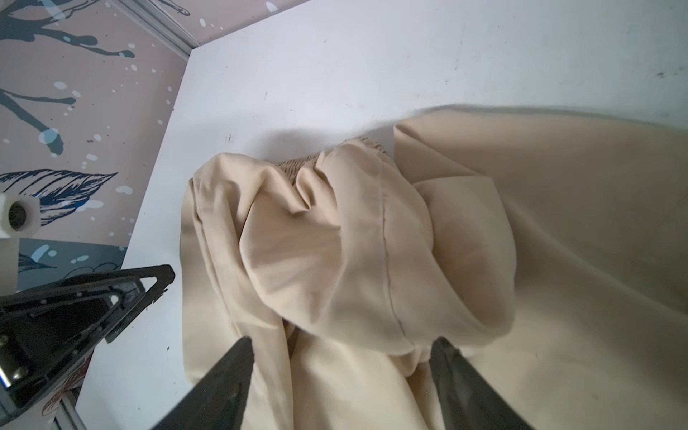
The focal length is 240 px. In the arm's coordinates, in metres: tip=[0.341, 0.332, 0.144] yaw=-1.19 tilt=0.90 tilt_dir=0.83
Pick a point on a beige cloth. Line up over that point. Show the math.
Beige cloth: at (373, 253)
Going straight down, the gripper lands at: (365, 339)
Error right in the picture: about 0.009 m
Error up in the picture: about 0.038 m
Picture right, in the arm's axes = (cos(yaw), sin(yaw)) = (cos(-1.19), sin(-1.19)) = (0.372, -0.928)
Picture up, in the arm's axes = (-sin(yaw), cos(yaw)) = (0.928, 0.372)
Move = error right * picture right + error up * picture up = 0.009 * (0.372, -0.928) + 0.038 * (0.928, 0.372) = (0.039, 0.006) m
Target = tip + move = (0.341, 0.332) + (0.039, 0.006) = (0.380, 0.338) m
Distance to move = sqrt(0.039^2 + 0.006^2) = 0.039 m
Lined up already (within 0.02 m)? 0.039 >= 0.02, so no
